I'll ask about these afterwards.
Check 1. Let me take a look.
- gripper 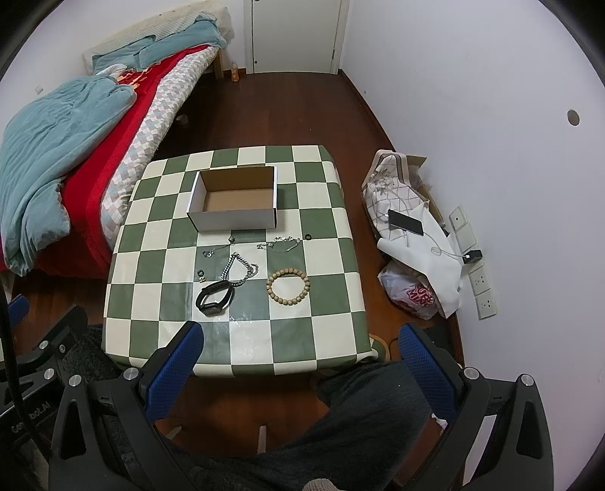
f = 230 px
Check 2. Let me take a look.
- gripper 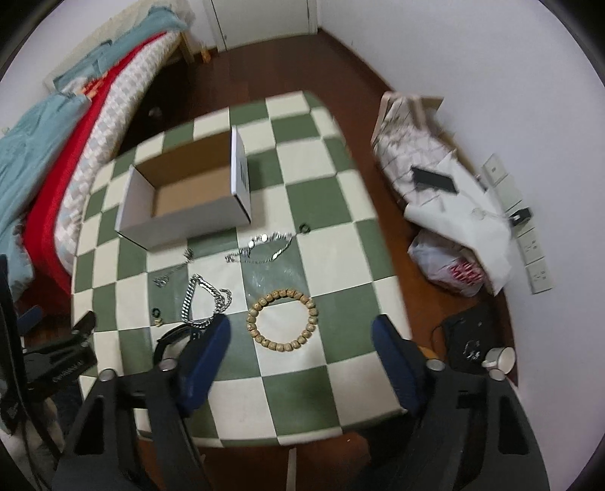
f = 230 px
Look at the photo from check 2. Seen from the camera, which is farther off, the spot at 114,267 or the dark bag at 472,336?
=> the dark bag at 472,336
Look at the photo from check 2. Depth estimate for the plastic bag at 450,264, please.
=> around 565 millimeters
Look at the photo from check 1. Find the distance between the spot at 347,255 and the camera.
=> around 485 millimeters
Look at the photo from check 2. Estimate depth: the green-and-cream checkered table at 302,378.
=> around 241 millimeters
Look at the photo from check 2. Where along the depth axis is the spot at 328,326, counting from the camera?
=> around 258 millimeters
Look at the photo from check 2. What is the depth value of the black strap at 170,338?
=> around 250 millimeters
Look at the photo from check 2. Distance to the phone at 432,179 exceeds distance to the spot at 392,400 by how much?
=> around 358 millimeters
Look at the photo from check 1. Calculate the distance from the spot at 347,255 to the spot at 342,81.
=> around 2204 millimeters
